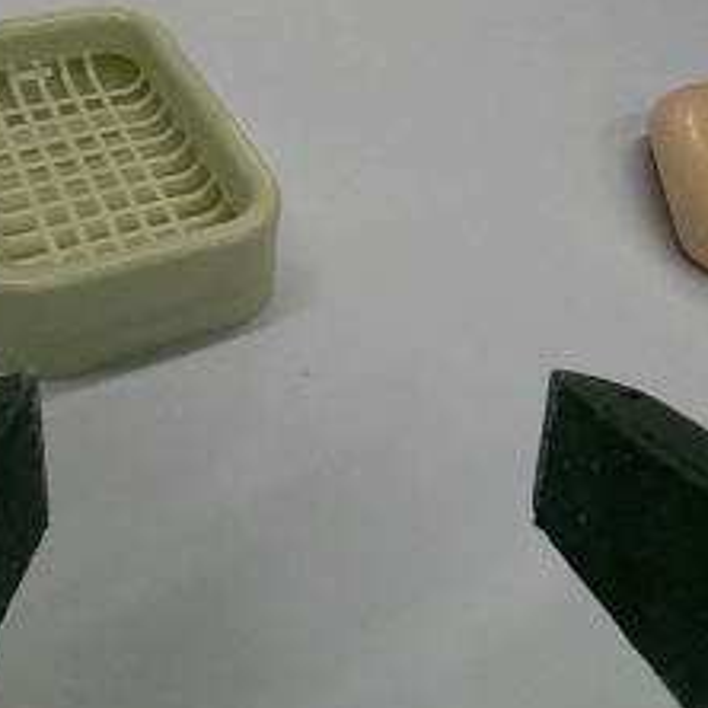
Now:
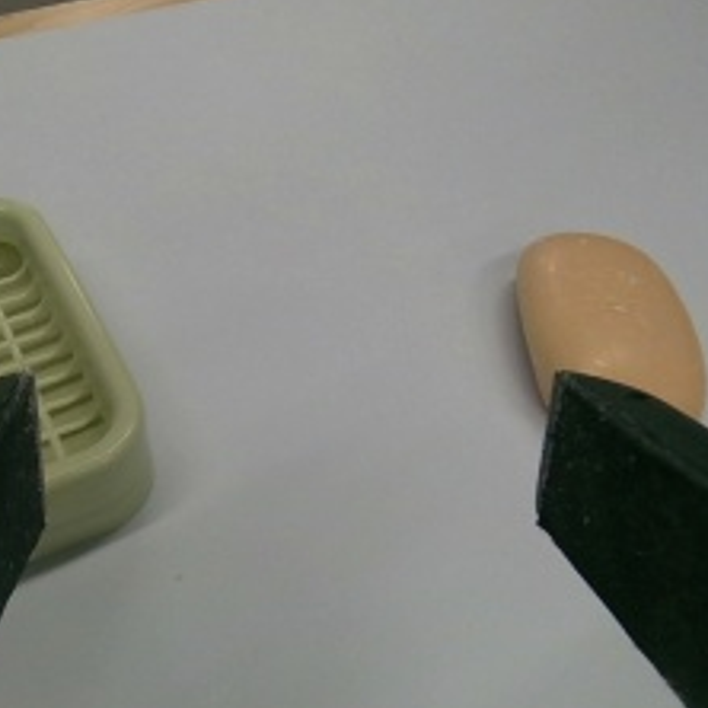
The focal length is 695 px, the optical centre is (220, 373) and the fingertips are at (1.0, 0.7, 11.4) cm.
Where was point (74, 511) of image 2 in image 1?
[207, 291]
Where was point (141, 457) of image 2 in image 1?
[275, 246]
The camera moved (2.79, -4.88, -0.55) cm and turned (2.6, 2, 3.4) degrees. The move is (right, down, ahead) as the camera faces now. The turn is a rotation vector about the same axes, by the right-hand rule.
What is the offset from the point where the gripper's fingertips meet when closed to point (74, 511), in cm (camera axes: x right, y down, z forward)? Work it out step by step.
Match in image 1: (207, 291)
Lens distortion: small
With the camera's turn undone = (207, 291) rotated by (-2.6, -2, -3.4) degrees = (179, 324)
Shift in y = 324 − 511 = -187 px
Pixels from centre = 324 − 373 = -49 px
Depth = (focal length × move down − pixels from centre × move ahead) / shift = (695 × (-4.88) − (-49) × (-0.55)) / (-187) = (-3391.6 − 26.95) / (-187) = -3418.55 / (-187) = 18.3 cm
Right of the camera = (x − centre x) × depth / focal length = (74 − 220) × 18.3 / 695 = -3.8 cm
Down from the camera = (y − centre y) × depth / focal length = (511 − 373) × 18.3 / 695 = 3.6 cm
Offset = (right, down, depth) − fingertips = (-3.8, 3.6, 18.3) − (1.0, 0.7, 11.4) = (-4.8, 2.9, 6.9) cm
Between the fingers? no
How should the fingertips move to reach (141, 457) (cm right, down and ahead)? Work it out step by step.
Match in image 1: (275, 246)
Lens distortion: small
With the camera's turn undone = (275, 246) rotated by (-2.6, -2, -3.4) degrees = (244, 276)
Shift in y = 276 − 457 = -181 px
Pixels from centre = 276 − 373 = -97 px
Depth = (focal length × move down − pixels from centre × move ahead) / shift = (695 × (-4.88) − (-97) × (-0.55)) / (-181) = (-3391.6 − 53.35) / (-181) = -3444.95 / (-181) = 19.0 cm
Right of the camera = (x − centre x) × depth / focal length = (141 − 220) × 19.0 / 695 = -2.2 cm
Down from the camera = (y − centre y) × depth / focal length = (457 − 373) × 19.0 / 695 = 2.3 cm
Offset = (right, down, depth) − fingertips = (-2.2, 2.3, 19.0) − (1.0, 0.7, 11.4) = (-3.2, 1.6, 7.6) cm
Between the fingers? no
